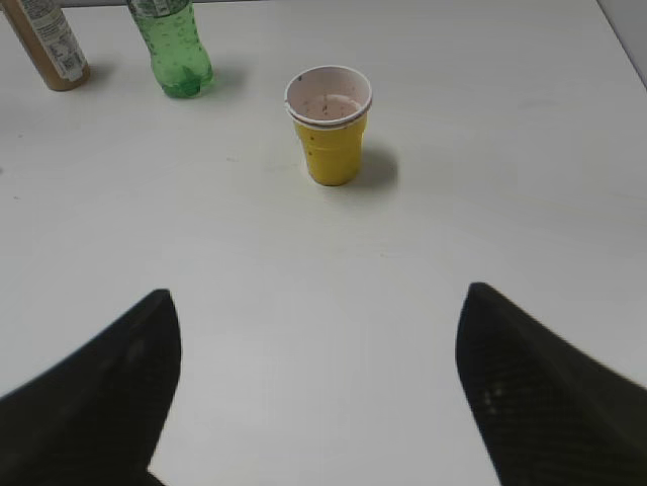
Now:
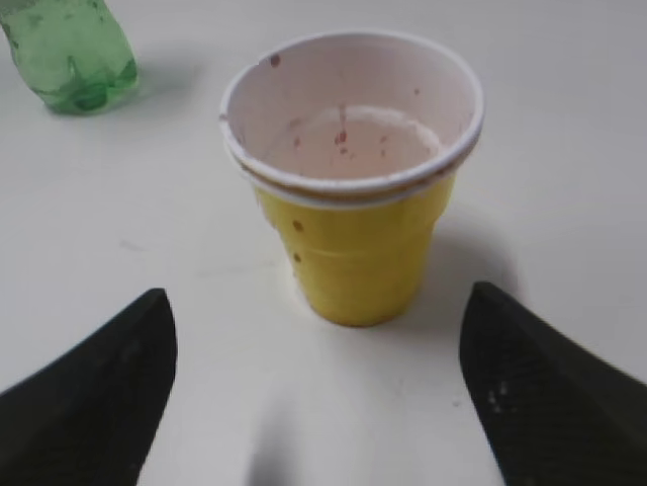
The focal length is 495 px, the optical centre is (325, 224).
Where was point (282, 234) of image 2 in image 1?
[305, 142]
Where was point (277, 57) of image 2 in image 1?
[300, 77]
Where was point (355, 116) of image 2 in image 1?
[330, 99]
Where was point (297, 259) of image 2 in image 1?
[310, 154]
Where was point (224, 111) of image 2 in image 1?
[286, 98]
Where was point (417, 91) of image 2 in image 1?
[354, 89]
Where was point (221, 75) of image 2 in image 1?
[258, 74]
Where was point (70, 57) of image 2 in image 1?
[184, 67]
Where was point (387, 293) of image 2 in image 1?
[344, 167]
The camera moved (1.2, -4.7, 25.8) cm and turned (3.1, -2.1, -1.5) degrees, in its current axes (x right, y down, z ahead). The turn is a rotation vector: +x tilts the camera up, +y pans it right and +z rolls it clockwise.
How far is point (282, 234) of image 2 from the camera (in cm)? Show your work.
Same point in image 1: (305, 142)
Lens distortion: small
With the camera's turn undone = (305, 142) rotated by (-3.1, 2.1, 1.5) degrees = (325, 169)
Parallax in y = 169 - 234 = -65 px
Pixels from centre = 169 - 224 = -55 px
Depth = (focal length * move down - pixels from centre * move ahead) / parallax = (495 * (-4.7) - (-55) * 25.8) / (-65) = (-2326.5 - (-1419)) / (-65) = -907.5 / (-65) = 14.0 cm
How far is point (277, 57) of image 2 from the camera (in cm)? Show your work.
Same point in image 1: (300, 77)
Lens distortion: small
With the camera's turn undone = (300, 77) rotated by (-3.1, 2.1, 1.5) degrees = (322, 105)
Parallax in y = 105 - 57 = 48 px
Pixels from centre = 105 - 224 = -119 px
Depth = (focal length * move down - pixels from centre * move ahead) / parallax = (495 * (-4.7) - (-119) * 25.8) / 48 = (-2326.5 - (-3070.2)) / 48 = 743.7 / 48 = 15.5 cm
